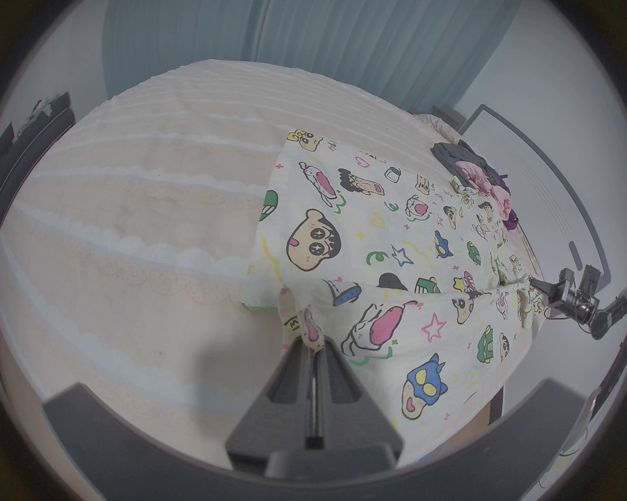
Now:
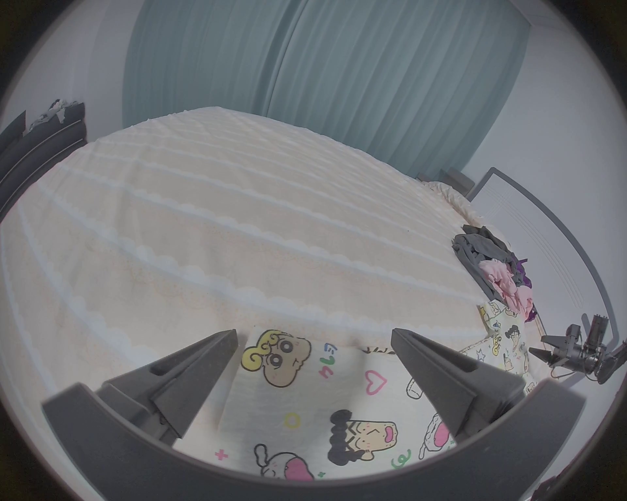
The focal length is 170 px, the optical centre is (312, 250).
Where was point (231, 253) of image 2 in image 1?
[270, 113]
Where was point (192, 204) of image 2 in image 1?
[236, 99]
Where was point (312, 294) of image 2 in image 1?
[319, 129]
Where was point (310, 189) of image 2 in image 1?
[310, 98]
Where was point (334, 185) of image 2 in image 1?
[327, 98]
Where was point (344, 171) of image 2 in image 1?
[334, 93]
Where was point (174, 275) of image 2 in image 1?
[240, 118]
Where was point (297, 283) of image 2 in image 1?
[310, 125]
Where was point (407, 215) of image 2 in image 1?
[388, 122]
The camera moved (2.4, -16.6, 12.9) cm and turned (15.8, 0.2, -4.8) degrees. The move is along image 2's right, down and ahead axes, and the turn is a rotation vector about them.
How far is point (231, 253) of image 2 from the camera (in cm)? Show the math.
Match in image 1: (270, 113)
Lens distortion: too large to triangulate
Depth ≈ 15.8 cm
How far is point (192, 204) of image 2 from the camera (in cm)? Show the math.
Match in image 1: (236, 99)
Lens distortion: too large to triangulate
Depth ≈ 18.2 cm
